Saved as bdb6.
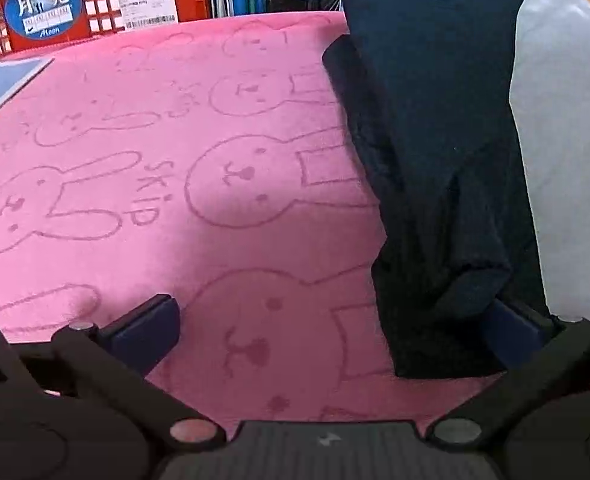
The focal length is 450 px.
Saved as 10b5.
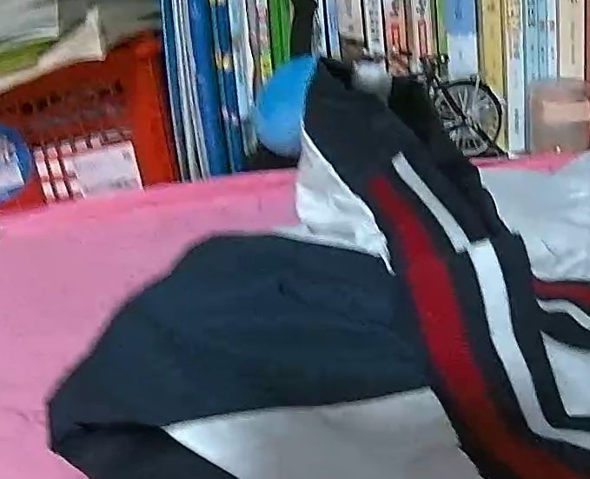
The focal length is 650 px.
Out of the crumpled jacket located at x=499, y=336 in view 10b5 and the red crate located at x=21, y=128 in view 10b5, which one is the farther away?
the red crate
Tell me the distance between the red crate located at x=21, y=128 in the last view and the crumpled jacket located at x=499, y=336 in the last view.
0.469m
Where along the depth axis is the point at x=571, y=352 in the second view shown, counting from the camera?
0.213m
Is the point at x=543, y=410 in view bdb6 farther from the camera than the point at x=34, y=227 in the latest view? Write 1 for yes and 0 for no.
0
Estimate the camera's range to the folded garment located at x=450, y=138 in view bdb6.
0.163m
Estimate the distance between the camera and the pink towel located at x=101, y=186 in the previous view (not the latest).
0.229m
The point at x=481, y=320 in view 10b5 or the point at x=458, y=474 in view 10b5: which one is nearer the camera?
the point at x=458, y=474 in view 10b5
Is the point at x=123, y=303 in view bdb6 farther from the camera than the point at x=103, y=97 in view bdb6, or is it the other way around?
the point at x=103, y=97 in view bdb6
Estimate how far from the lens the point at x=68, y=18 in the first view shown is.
0.386m
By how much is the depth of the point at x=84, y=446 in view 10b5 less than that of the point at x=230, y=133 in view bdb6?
0.056m
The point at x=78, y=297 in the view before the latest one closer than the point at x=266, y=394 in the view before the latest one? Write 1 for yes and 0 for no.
0
